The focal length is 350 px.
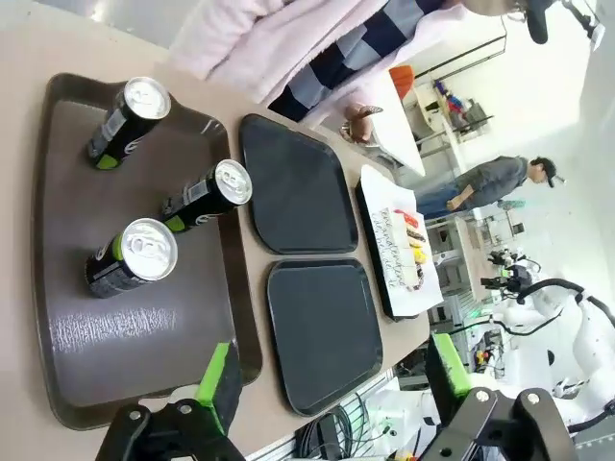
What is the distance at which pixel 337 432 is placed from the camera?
74.1 centimetres

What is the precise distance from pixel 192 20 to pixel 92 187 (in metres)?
0.413

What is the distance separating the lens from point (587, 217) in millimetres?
2949

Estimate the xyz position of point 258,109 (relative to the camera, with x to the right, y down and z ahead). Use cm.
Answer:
(-8.7, -26.1, 67.6)

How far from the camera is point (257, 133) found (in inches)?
24.62

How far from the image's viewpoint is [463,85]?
3.727 meters

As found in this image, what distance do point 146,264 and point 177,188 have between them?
0.224 meters

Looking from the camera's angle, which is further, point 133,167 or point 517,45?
point 517,45

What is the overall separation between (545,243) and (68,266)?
418.5 centimetres

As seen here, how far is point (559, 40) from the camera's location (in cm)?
273.6

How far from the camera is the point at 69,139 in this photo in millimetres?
343

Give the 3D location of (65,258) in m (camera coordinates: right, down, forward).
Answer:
(-0.251, 0.022, 0.313)

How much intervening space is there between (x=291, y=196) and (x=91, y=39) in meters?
0.447

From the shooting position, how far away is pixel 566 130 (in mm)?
3001

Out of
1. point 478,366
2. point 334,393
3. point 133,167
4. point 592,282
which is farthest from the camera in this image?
point 592,282

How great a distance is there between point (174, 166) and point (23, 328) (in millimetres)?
306

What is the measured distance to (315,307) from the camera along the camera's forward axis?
612 mm

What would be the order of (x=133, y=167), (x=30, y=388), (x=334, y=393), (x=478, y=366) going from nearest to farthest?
(x=30, y=388) < (x=133, y=167) < (x=334, y=393) < (x=478, y=366)

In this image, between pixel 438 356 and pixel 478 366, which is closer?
pixel 438 356

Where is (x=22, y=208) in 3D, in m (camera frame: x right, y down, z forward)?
(-0.291, -0.030, 0.281)

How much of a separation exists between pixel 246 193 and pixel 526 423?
0.349 metres

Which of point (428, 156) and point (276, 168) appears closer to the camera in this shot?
point (276, 168)

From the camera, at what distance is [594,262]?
288.0 centimetres
